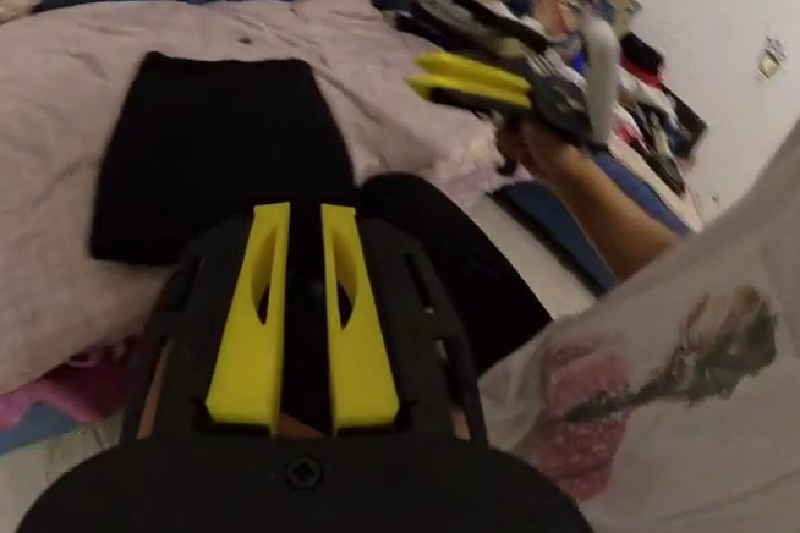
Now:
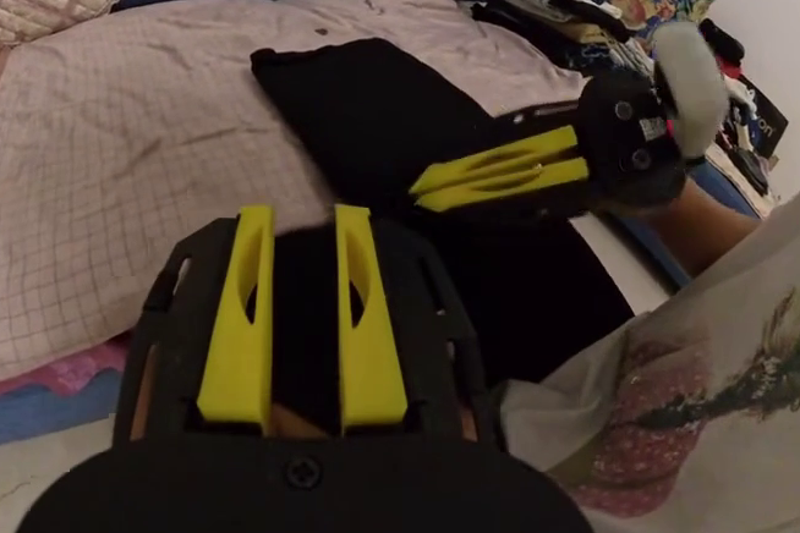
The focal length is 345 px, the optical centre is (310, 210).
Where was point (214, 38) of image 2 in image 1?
[135, 46]
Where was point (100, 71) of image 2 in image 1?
[18, 81]
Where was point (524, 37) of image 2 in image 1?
[445, 49]
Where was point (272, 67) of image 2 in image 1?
[192, 81]
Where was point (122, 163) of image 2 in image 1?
[41, 186]
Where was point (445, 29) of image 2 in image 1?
[369, 40]
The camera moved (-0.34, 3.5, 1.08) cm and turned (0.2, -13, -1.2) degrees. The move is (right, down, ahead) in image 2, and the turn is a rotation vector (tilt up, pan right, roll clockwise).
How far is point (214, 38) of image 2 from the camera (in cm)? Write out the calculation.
Match in image 1: (135, 46)
Lens distortion: too large to triangulate
Depth ≈ 91.0 cm
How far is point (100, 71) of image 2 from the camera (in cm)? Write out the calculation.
Match in image 1: (18, 81)
Lens distortion: too large to triangulate
Depth ≈ 75.5 cm
